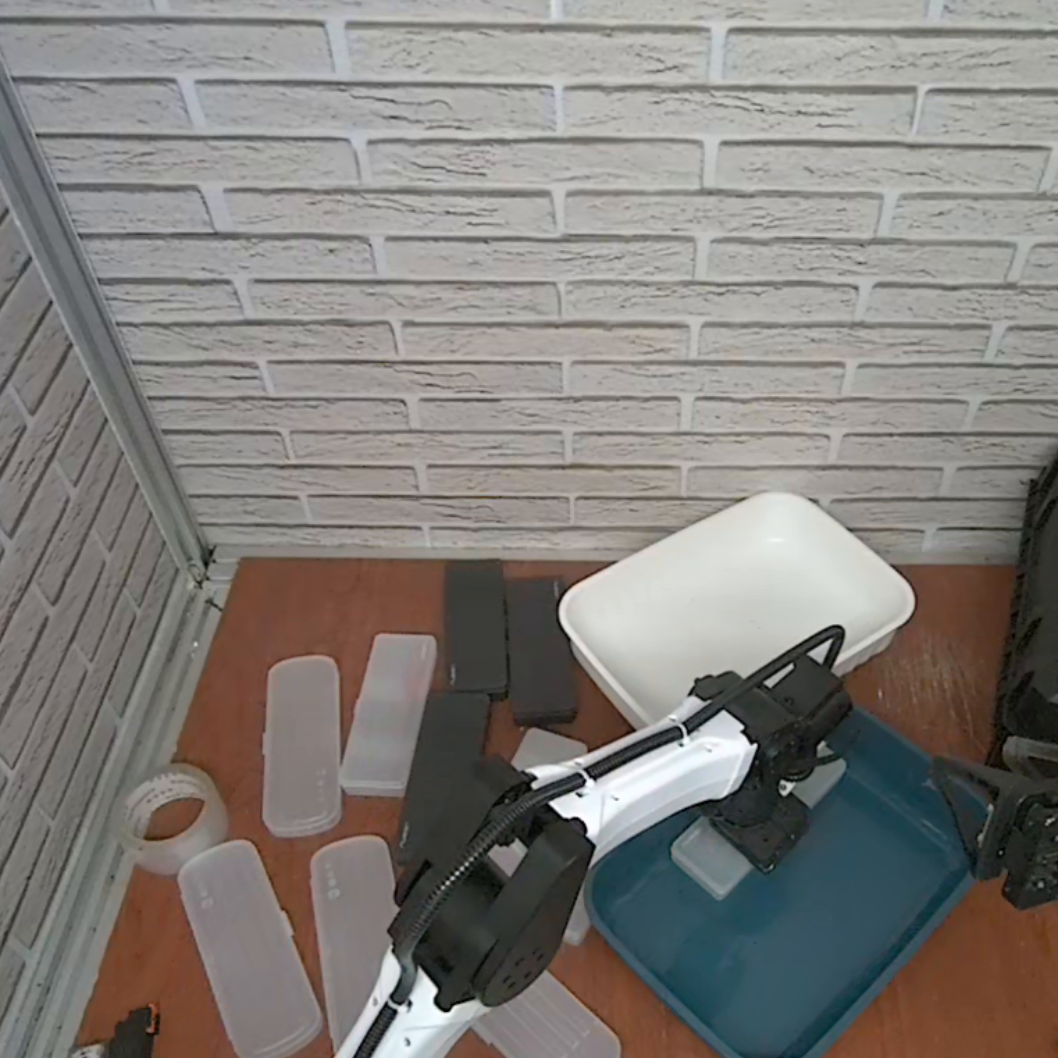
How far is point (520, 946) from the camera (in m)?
0.573
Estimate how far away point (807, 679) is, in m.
0.822
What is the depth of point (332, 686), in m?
1.095
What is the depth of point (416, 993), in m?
0.608
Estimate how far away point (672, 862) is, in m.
0.963
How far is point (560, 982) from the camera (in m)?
0.879
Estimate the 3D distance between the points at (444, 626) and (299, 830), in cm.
28.6
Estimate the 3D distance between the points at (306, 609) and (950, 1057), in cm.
83.5
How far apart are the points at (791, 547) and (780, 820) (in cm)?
40.3
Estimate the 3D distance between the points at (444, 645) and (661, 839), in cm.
33.8
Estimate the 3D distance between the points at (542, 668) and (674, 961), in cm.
35.7
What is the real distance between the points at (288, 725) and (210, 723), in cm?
9.1
